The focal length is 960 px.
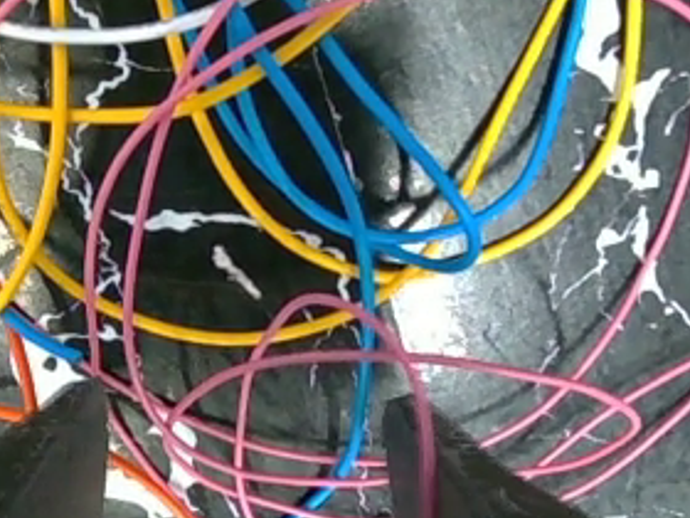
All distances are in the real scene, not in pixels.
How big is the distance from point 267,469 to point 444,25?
80 millimetres

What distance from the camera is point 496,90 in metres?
0.15

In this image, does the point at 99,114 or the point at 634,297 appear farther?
the point at 634,297

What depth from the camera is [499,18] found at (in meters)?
0.15

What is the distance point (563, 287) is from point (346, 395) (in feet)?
0.13

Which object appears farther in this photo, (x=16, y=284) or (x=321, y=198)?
(x=321, y=198)

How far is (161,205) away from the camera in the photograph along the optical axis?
149 mm

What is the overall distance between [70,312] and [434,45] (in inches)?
2.78

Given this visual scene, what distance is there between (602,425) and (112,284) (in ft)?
0.29

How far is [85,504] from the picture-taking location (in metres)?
0.12

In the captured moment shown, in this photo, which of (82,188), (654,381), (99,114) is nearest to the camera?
(99,114)

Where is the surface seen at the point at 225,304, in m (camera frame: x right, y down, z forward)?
(-0.020, 0.007, 0.156)

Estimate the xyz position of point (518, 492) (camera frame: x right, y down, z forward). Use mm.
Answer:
(18, 25, 103)

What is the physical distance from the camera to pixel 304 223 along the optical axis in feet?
0.50

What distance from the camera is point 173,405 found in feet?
0.53

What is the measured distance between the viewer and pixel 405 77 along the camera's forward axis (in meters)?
0.15

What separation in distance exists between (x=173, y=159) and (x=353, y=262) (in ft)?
0.11

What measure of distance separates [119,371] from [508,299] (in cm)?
6.6

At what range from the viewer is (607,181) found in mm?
157

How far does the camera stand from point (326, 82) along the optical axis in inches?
5.76

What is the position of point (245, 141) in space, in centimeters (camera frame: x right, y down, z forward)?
(-1.5, -1.7, 14.3)

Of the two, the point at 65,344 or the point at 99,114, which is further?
the point at 65,344

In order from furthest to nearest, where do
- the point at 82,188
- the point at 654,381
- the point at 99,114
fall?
the point at 654,381
the point at 82,188
the point at 99,114
